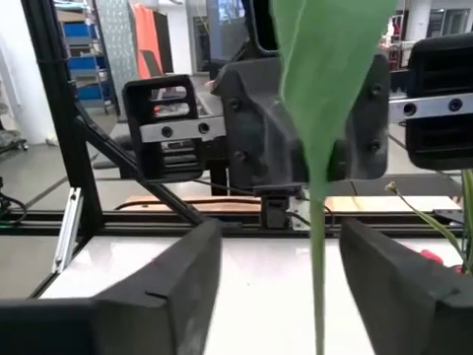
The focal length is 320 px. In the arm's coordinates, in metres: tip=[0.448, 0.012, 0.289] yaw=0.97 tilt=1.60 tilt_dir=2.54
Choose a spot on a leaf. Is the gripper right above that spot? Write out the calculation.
Leaf: at (328, 30)
Where the gripper would land: below the picture
Error right in the picture ≈ 0.011 m
Error up in the picture ≈ -0.007 m (measured in the arm's xy plane; from this camera angle, the point appears above the landing spot)
Picture right, in the arm's axes = (cos(yaw), sin(yaw)) = (cos(0.97), sin(0.97)) = (0.565, 0.825)
Picture up, in the arm's axes = (-sin(yaw), cos(yaw)) = (-0.825, 0.565)
Move = error right × picture right + error up × picture up = 0.011 × (0.565, 0.825) + (-0.007) × (-0.825, 0.565) = (0.012, 0.005) m
New position = tip + move = (0.448, 0.012) + (0.012, 0.005) = (0.460, 0.017) m
Length of the move = √(0.012² + 0.005²) = 0.013 m
Lined up (within 0.02 m)? 0.013 < 0.02, so yes
